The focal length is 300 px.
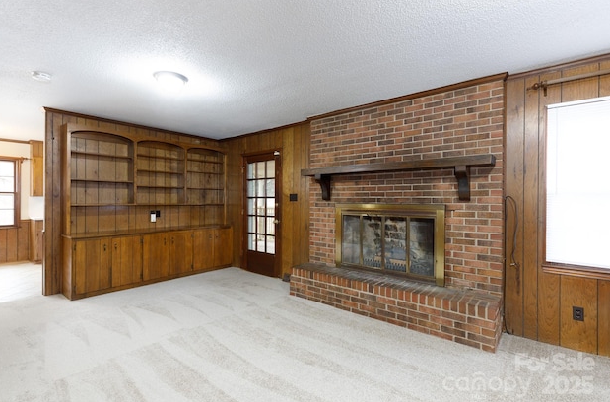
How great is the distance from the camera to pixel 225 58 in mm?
2486

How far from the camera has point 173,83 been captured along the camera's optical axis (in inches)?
112

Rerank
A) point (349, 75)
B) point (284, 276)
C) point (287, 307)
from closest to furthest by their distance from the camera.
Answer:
point (349, 75)
point (287, 307)
point (284, 276)

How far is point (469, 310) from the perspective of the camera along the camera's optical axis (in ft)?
8.57

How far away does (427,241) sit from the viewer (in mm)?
3240

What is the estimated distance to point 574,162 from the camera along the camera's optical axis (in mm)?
2577

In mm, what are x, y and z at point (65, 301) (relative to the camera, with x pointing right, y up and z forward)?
(-2975, -1254, 3667)

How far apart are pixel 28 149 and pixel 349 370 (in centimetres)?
747

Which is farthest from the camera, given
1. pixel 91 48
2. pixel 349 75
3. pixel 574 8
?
pixel 349 75

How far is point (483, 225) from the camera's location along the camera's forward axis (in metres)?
2.89

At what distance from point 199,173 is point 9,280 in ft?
11.0

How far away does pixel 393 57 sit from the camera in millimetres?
2484

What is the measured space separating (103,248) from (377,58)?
4054 millimetres

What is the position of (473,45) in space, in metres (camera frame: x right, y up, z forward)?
(1.28, 1.18, 2.30)

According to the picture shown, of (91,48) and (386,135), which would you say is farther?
(386,135)

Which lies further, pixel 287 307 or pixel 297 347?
pixel 287 307

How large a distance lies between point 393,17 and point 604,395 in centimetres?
284

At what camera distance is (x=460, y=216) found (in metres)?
3.03

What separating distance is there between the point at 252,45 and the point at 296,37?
352 millimetres

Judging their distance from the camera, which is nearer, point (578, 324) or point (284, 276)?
point (578, 324)

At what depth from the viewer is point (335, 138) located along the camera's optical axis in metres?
4.06

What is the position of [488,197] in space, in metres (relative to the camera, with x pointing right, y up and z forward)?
(1.74, 0.03, 2.87)

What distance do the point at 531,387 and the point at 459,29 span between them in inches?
98.5
